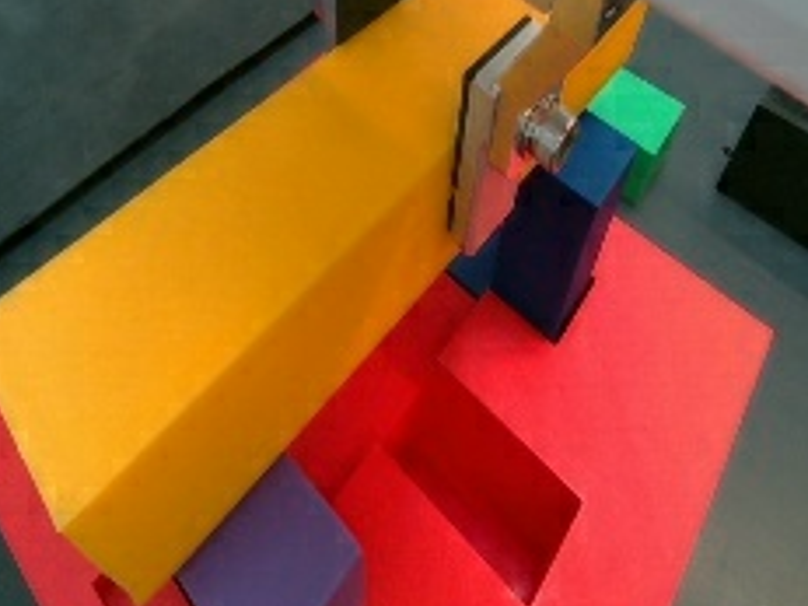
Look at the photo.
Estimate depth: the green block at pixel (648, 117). 12.4 in
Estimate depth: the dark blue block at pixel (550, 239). 7.4 in
